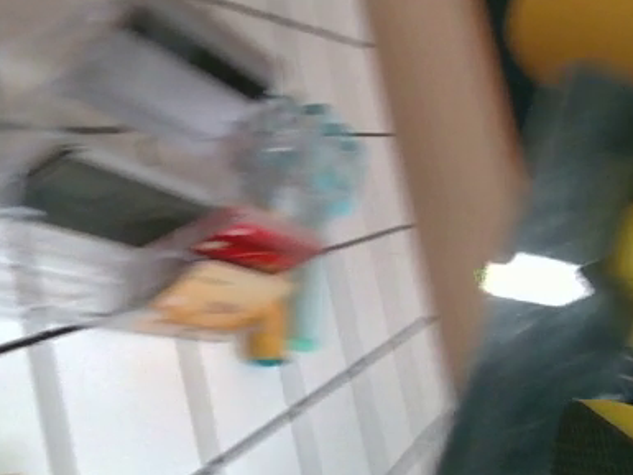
Looking through the camera, the surface at (91, 285) is about twelve inches away.
The camera is separated from the surface at (360, 382) by twenty-two inches.
Straight-line distance, the surface at (91, 285) to the surface at (97, 56): five inches.
Measured in 3D, the distance from the surface at (617, 230) to the surface at (342, 188) is sixteen inches.
The straight-line distance between the surface at (191, 257) and the surface at (360, 382) is eleven inches.
